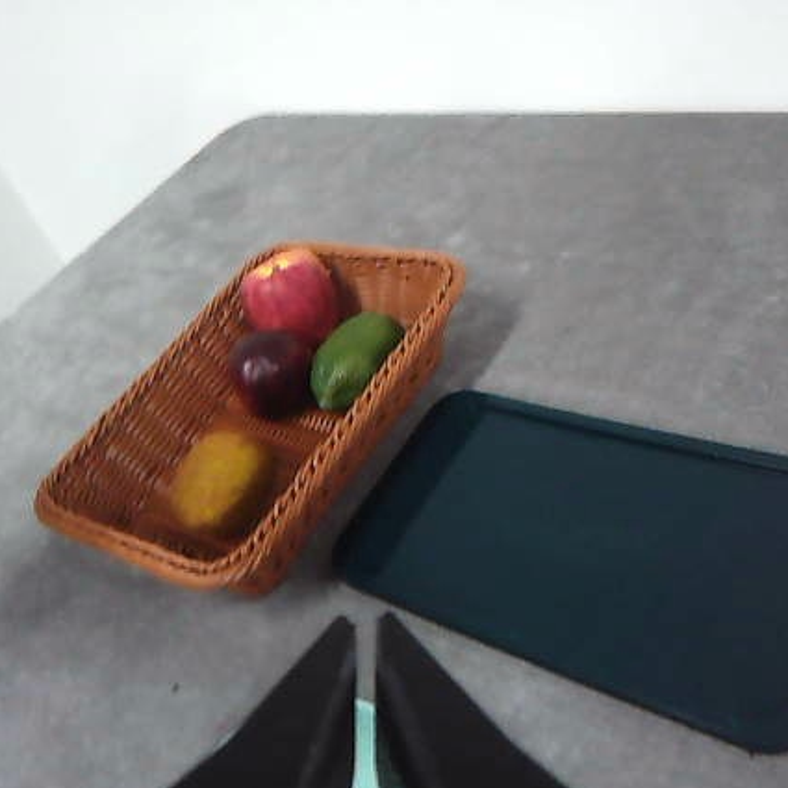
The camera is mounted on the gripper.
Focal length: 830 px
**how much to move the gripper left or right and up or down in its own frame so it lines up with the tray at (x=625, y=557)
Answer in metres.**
right by 0.139 metres, down by 0.144 metres

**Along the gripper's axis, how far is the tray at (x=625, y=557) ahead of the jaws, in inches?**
approximately 11.3 inches

